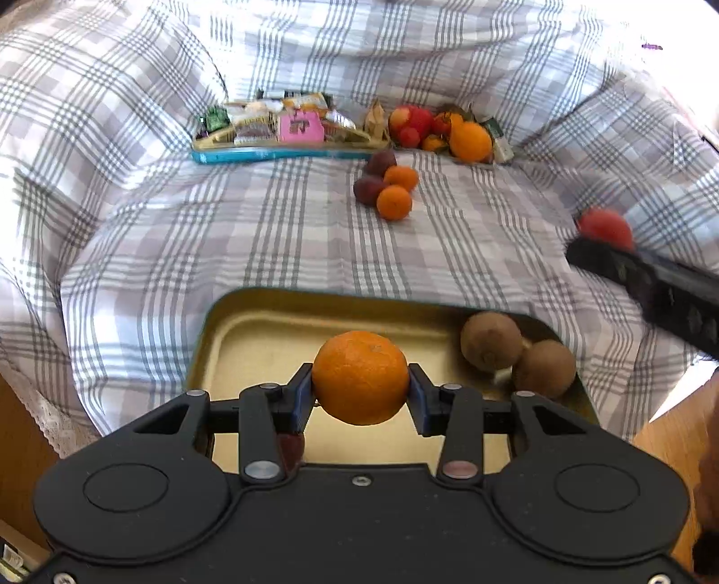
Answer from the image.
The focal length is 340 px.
<question>distance camera the surface at x=113, y=219</question>
<answer>roughly 31.4 centimetres</answer>
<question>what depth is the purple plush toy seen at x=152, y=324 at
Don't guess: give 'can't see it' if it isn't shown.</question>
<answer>can't see it</answer>
<question>dist the can seen at x=242, y=366 to the surface at x=492, y=351? Don't guess: give 'can't see it' if it isn't shown.</question>
<answer>can't see it</answer>
<question>Let me know the depth of the surface at x=476, y=76.</question>
<answer>roughly 50.4 centimetres</answer>
<question>Where in the image do you see a mandarin, and how far from the camera (in cm)? Don't guess: give 'can't see it' if it isn't shown.</question>
<answer>x=361, y=378, 12.2 centimetres</answer>
